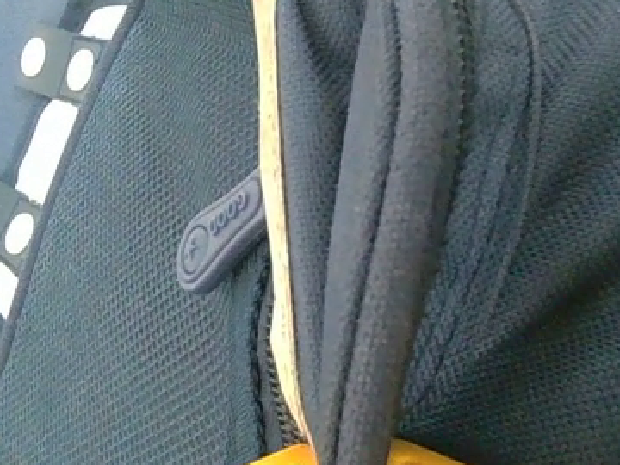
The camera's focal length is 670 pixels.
Depth estimate for the spot at (4, 114), please. Use mm. No need to be exact. Answer in a sentence. Answer: The distance from the camera to the spot at (4, 114) is 265 mm.
Please tell me the depth of the spot at (369, 200) as seen from the camera. Use mm. No need to be exact. Answer in a sentence. Answer: Measured from the camera, the spot at (369, 200) is 68 mm away.
How much extra depth does the spot at (161, 200) have over the spot at (610, 4) in mm? No need to be exact. Answer in a sentence. Answer: Depth-wise, the spot at (161, 200) exceeds the spot at (610, 4) by 45 mm.
In this picture, how far from the camera is the spot at (488, 109) in mm? No need to be exact. Answer in a sentence. Answer: Measured from the camera, the spot at (488, 109) is 84 mm away.
Seen from the camera, which is farther off, the spot at (369, 452) or the spot at (260, 412)? Answer in a sentence. Answer: Looking at the spot at (369, 452) and the spot at (260, 412), the one further back is the spot at (260, 412).
How far is it from the spot at (610, 4) over to the spot at (4, 114) in mm? No need to be exact. Answer in a sentence. Answer: Taking depth into account, the spot at (610, 4) and the spot at (4, 114) are 240 mm apart.
